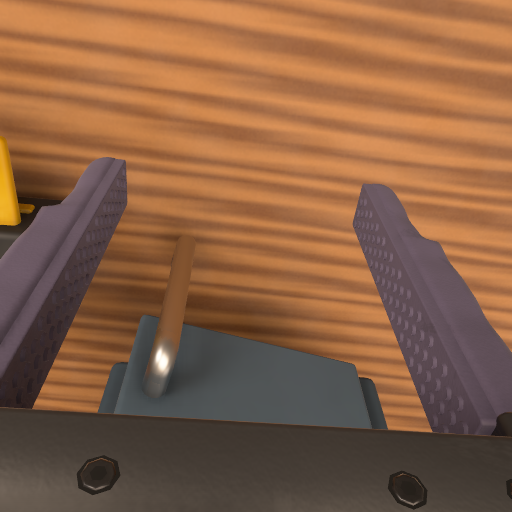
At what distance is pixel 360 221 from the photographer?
0.16 m

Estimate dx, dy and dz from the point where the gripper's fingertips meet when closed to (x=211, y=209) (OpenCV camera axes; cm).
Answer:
(-3.5, -1.9, 24.8)

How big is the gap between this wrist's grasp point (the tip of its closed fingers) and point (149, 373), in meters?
0.17

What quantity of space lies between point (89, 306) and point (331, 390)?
256 millimetres

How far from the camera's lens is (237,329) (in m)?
0.49

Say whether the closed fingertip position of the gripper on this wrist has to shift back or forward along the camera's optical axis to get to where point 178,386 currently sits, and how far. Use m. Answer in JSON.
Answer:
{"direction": "forward", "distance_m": 0.147}

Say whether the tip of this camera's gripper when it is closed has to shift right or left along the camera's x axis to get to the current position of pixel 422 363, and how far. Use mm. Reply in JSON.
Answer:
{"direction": "right", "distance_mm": 42}

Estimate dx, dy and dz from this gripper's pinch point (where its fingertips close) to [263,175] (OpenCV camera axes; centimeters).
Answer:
(1.0, -4.6, 23.2)

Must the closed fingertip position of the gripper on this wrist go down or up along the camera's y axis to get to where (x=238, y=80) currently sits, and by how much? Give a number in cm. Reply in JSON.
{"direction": "up", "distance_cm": 11.0}

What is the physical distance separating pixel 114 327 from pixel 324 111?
0.975ft

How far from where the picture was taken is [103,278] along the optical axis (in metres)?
0.45

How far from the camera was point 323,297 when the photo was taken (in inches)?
18.54

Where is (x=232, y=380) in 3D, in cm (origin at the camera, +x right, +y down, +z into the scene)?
(-1.7, 8.8, 33.3)

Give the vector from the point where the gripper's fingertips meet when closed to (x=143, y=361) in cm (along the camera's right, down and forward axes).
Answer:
(-7.2, 9.4, 15.4)

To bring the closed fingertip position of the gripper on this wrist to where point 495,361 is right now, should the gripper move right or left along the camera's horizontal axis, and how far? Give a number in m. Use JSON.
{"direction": "right", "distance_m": 0.052}

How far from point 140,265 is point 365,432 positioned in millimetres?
402

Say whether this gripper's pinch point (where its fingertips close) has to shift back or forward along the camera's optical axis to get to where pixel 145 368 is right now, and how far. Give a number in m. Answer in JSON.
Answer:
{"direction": "forward", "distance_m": 0.150}

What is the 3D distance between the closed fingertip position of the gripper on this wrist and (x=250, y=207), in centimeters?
24.9

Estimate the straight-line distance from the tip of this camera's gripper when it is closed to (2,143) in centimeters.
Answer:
21.4

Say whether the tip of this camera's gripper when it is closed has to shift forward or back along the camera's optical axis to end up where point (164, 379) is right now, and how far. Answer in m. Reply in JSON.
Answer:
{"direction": "forward", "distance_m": 0.125}
